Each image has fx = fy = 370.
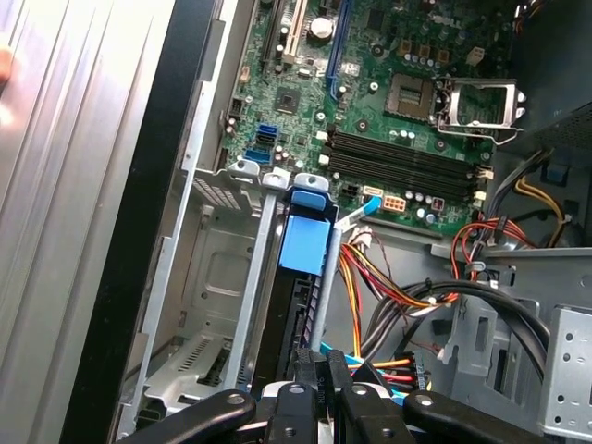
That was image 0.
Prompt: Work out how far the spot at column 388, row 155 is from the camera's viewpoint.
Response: 0.333 m.

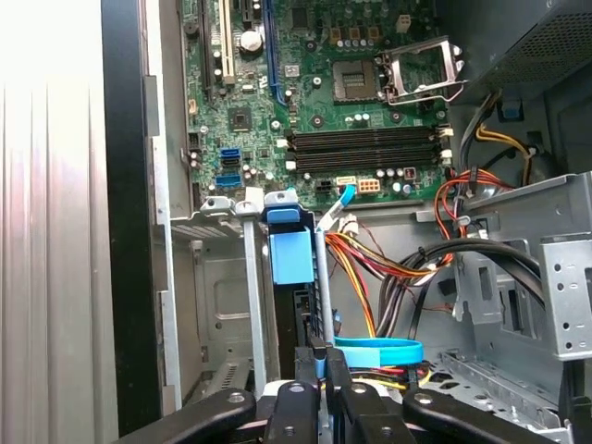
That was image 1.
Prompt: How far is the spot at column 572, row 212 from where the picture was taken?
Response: 0.212 m.

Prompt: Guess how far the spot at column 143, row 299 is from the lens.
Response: 0.169 m.

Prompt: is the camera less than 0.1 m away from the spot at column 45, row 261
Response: No.

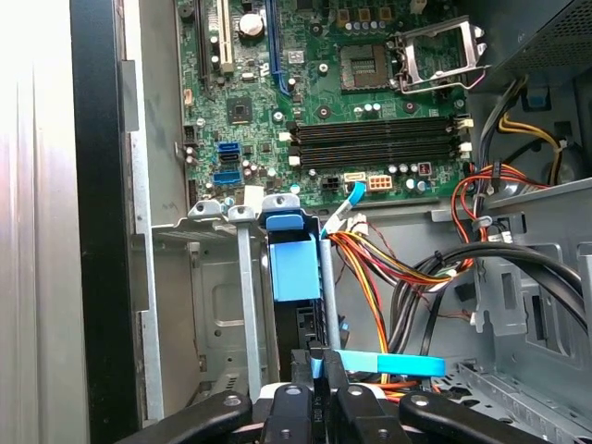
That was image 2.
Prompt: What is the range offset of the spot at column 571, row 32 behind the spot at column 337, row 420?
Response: 0.134 m.

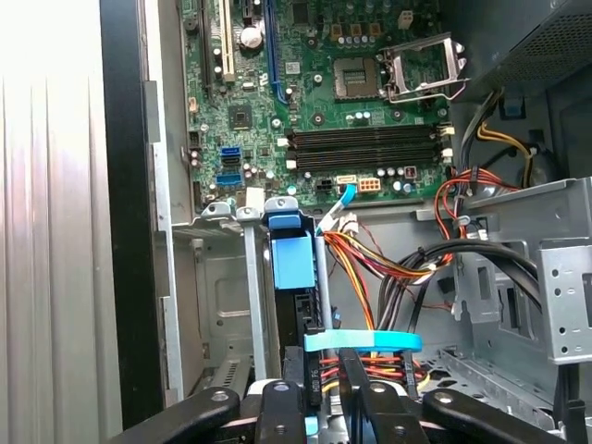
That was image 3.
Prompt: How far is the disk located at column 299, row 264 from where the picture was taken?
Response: 0.194 m.

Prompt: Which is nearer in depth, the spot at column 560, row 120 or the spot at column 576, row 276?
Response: The spot at column 576, row 276.

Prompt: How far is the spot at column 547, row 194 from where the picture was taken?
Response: 0.230 m.

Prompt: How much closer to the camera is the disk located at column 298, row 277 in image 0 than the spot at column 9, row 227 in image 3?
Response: 0.156 m.

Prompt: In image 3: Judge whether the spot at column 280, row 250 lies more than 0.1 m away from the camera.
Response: Yes.

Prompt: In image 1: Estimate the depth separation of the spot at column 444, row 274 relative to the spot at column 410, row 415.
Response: 0.245 m.

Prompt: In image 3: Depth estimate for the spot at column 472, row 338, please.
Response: 0.349 m.

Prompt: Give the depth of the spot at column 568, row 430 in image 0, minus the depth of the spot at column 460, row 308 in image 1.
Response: -0.116 m.

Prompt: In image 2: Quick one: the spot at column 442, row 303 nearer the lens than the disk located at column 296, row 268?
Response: No.

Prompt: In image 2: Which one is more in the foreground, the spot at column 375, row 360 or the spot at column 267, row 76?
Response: The spot at column 375, row 360.

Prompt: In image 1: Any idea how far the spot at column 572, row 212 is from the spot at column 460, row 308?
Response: 0.115 m.

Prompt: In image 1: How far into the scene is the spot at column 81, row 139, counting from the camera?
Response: 0.352 m.

